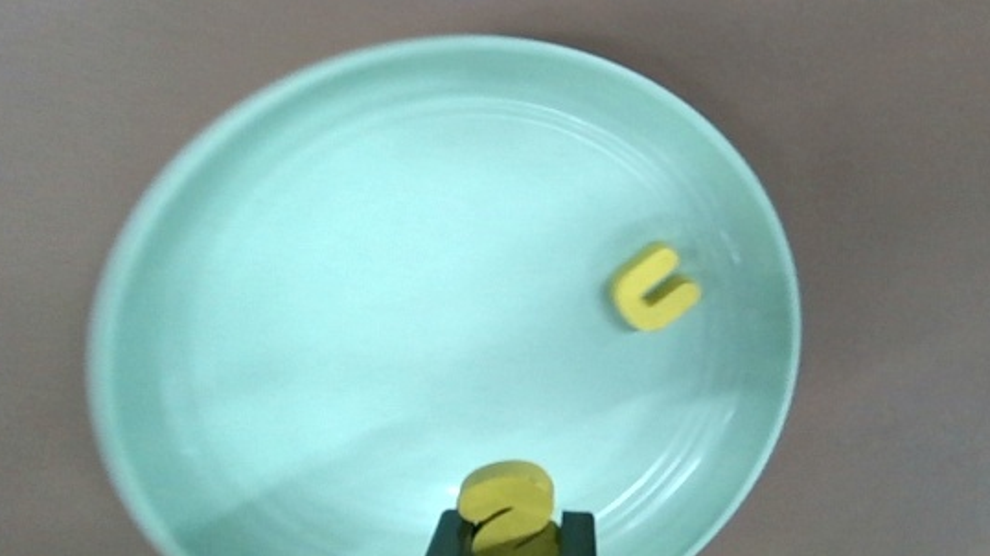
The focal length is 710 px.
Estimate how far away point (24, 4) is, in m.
0.167
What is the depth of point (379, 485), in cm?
23.3
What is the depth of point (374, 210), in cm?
19.9
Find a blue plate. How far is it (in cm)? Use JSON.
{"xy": [352, 312], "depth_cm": 20.9}
